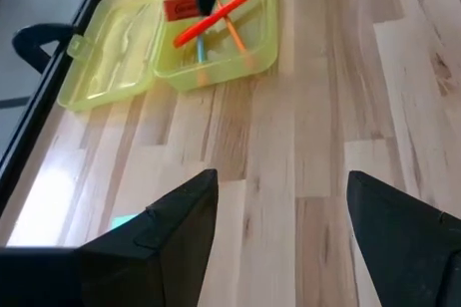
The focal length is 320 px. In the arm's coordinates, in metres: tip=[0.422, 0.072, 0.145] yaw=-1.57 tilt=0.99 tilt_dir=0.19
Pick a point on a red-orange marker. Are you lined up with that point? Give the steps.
Red-orange marker: at (223, 13)
Where the gripper would land, going straight down: (334, 275)
Error right in the picture ~ -0.091 m
Error up in the picture ~ 0.291 m
Picture right, in the arm's axes = (cos(yaw), sin(yaw)) = (cos(-1.57), sin(-1.57)) = (0.001, -1.000)
Picture up, in the arm's axes = (-sin(yaw), cos(yaw)) = (1.000, 0.001)
Move = error right * picture right + error up * picture up = -0.091 * (0.001, -1.000) + 0.291 * (1.000, 0.001) = (0.291, 0.091) m
New position = tip + move = (0.422, 0.072) + (0.291, 0.091) = (0.713, 0.163) m
Length of the move = sqrt(0.291**2 + 0.091**2) = 0.305 m
Lined up (within 0.02 m)? 0.305 >= 0.02, so no
